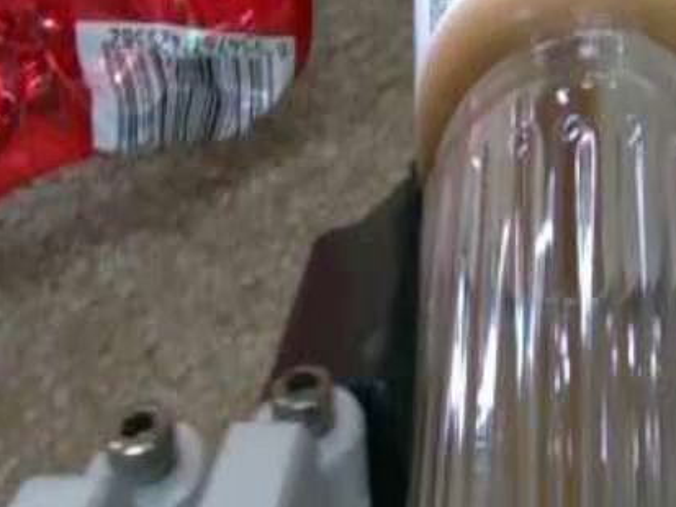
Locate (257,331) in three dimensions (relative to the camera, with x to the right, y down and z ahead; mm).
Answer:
(-13, 10, 144)

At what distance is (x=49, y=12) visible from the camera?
0.393 ft

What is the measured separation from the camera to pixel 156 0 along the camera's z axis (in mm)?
122

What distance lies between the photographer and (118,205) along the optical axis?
6.14 inches

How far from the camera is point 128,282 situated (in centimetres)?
15.1

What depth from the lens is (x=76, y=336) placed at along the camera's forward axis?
14.9 centimetres

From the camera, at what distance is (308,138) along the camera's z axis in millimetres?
154

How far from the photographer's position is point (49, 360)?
14.9 centimetres

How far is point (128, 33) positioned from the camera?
0.404 ft

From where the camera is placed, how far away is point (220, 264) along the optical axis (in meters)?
0.149

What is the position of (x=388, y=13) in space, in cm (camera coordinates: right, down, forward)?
(1.0, -3.6, 16.1)

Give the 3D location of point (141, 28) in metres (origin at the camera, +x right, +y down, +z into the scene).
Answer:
(-0.028, -0.025, 0.123)
